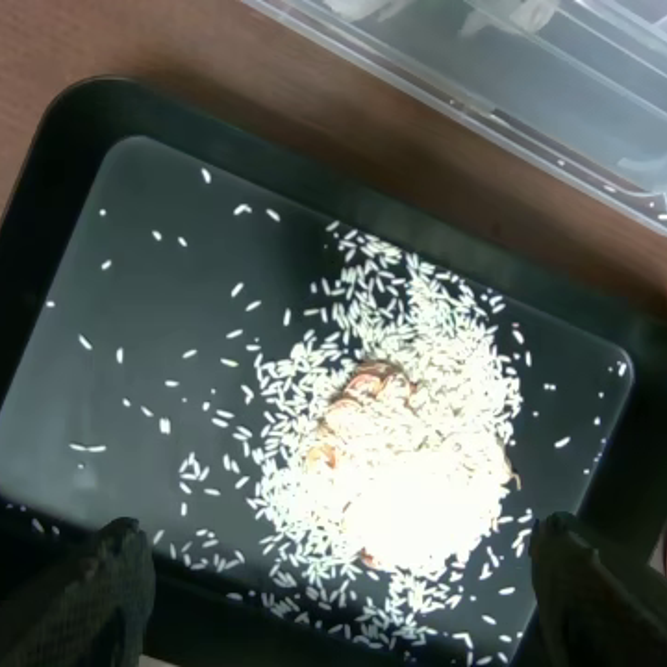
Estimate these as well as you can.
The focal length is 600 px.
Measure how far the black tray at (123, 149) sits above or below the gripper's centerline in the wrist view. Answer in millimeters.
34 millimeters up

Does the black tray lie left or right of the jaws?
left

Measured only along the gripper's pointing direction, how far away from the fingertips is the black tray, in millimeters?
approximately 176 millimeters

